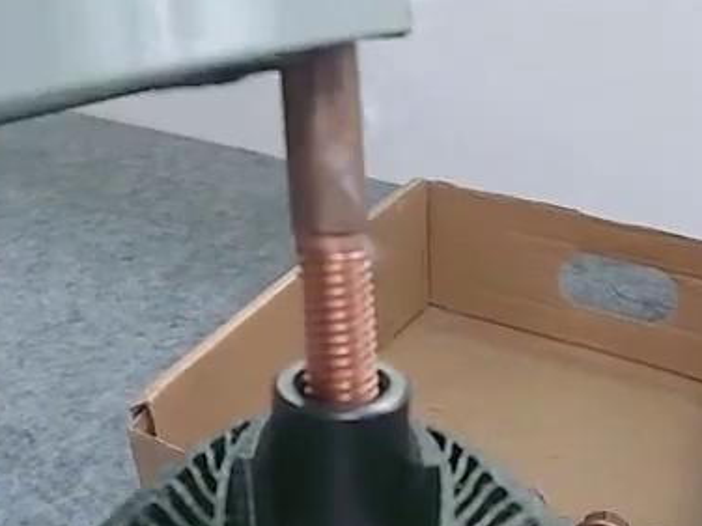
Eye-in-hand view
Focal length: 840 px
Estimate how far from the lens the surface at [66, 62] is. 6.8 cm
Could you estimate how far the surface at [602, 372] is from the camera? 36.9 cm
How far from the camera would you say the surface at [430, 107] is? 51.3 cm
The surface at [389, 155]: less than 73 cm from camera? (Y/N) Y
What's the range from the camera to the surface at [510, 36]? 46.5 cm
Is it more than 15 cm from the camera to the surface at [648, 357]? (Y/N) Y
